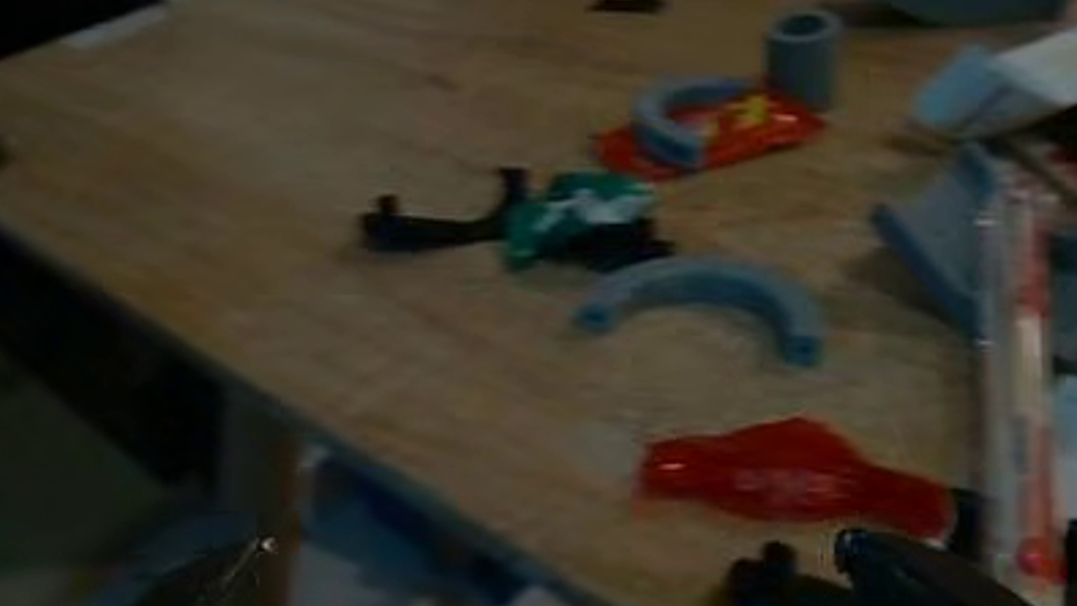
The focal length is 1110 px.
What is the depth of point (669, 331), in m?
0.302
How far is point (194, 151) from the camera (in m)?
0.437
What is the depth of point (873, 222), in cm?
31.1
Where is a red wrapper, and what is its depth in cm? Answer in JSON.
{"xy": [794, 473], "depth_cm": 24.6}
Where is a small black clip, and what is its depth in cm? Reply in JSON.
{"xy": [794, 596], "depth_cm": 21.3}
